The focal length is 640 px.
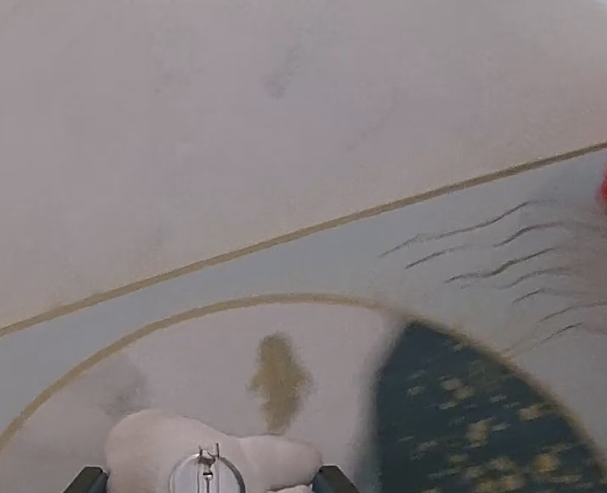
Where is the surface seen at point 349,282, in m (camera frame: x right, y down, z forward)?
(0.019, 0.014, 0.258)

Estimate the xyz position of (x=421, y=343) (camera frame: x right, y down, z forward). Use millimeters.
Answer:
(46, 36, 242)

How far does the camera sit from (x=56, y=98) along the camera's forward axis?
0.321 m

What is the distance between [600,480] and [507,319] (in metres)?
0.075

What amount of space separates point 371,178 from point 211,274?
3.59 inches

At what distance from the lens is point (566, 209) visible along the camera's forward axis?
29.7cm

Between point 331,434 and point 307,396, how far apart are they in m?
0.017

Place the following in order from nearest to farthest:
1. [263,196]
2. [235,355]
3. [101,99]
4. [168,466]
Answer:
1. [168,466]
2. [235,355]
3. [263,196]
4. [101,99]

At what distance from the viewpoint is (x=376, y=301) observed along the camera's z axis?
25.3 centimetres

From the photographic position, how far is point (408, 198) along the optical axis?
0.952ft

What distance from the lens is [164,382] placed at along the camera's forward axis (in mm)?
223

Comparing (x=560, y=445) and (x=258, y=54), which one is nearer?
(x=560, y=445)

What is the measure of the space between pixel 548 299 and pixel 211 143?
0.170 meters

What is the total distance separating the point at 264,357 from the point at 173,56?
0.654 feet

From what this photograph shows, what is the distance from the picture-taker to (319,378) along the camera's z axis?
22.9 centimetres

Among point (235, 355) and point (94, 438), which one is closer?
point (94, 438)

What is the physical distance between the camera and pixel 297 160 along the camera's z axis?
0.301 meters

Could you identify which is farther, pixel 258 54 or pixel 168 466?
pixel 258 54

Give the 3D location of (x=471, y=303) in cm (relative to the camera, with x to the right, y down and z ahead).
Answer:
(6.9, 2.2, 25.6)

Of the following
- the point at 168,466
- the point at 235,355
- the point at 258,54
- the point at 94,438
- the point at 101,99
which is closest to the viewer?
the point at 168,466

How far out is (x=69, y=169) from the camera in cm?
28.8

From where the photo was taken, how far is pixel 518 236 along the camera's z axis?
0.926ft

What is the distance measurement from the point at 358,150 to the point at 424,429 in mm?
143
